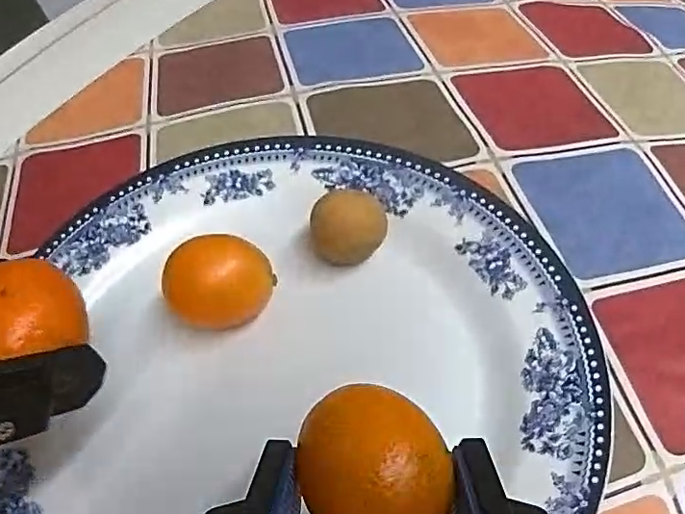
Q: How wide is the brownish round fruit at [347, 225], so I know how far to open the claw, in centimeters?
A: Roughly 2.8 centimeters.
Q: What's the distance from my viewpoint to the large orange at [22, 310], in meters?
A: Roughly 0.132 meters.
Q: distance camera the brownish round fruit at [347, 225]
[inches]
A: Roughly 8.1 inches.
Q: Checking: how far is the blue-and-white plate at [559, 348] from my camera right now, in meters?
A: Roughly 0.186 meters.
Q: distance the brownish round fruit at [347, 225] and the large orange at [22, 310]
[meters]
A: Roughly 0.112 meters.
